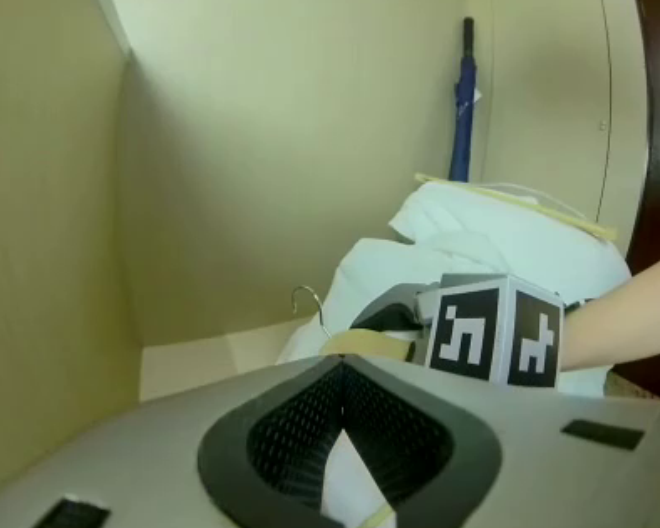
Query: Can you tell how far the point at (156,272) is from the camera? Measure in centimeters. Roughly is fine.
Result: About 43 centimetres
Query: Can you tell how far the point at (180,299) is from the camera? Measure in centimeters. Roughly is fine.
Result: About 47 centimetres
Query: Can you tell how far the point at (285,235) is from the camera? Measure in centimeters. Roughly is fine.
Result: About 54 centimetres
Query: Can you tell how far the point at (149,176) is from the camera? Measure in centimeters. Roughly is fine.
Result: About 36 centimetres
Query: Can you tell how far the point at (553,56) is from the camera? Measure in centimeters. Roughly is fine.
Result: About 41 centimetres
